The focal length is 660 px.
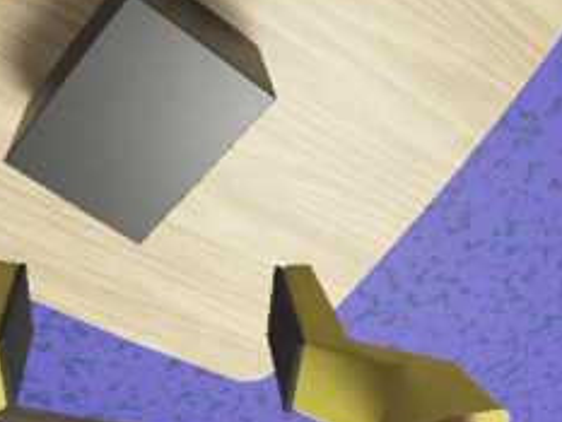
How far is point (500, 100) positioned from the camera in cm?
30.2

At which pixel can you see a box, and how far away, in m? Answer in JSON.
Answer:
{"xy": [141, 104], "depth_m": 0.219}

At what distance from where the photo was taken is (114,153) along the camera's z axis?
228 millimetres

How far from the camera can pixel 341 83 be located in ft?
0.931

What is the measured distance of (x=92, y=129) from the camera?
22.1cm

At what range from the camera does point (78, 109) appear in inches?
8.50
